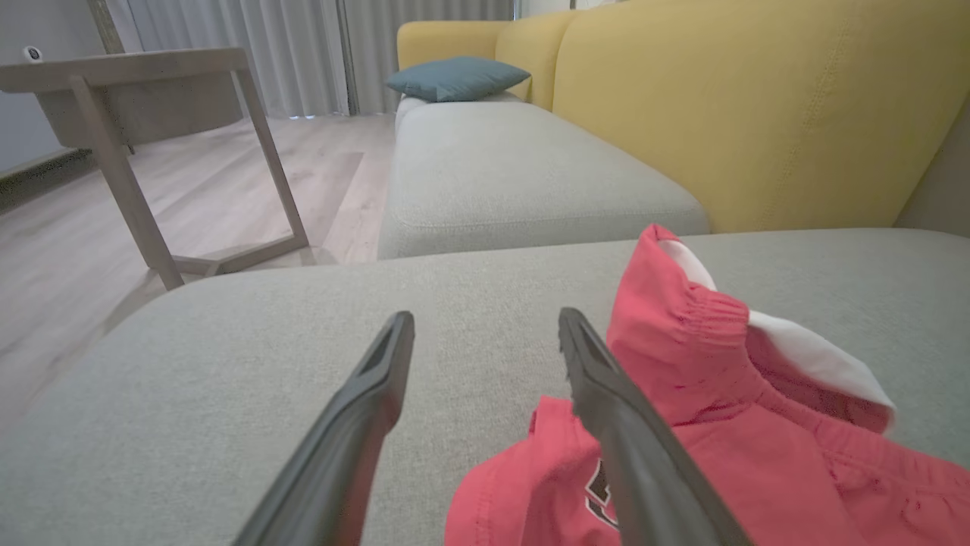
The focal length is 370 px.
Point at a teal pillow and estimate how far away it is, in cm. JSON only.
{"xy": [459, 78], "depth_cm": 149.2}
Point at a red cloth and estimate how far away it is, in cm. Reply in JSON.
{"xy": [820, 484], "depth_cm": 13.4}
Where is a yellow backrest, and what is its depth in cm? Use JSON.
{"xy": [779, 99], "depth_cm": 53.0}
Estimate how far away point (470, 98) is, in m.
1.522
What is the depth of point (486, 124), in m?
1.014
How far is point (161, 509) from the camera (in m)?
0.180
